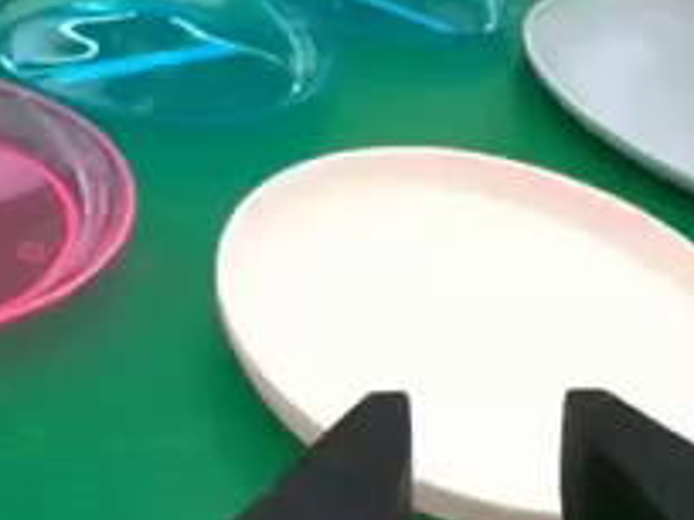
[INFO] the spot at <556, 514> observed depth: 289mm
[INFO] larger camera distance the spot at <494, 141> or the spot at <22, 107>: The spot at <494, 141>
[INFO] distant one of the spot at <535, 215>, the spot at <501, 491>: The spot at <535, 215>
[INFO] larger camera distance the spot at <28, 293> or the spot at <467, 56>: The spot at <467, 56>
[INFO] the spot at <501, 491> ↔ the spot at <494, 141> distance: 223mm
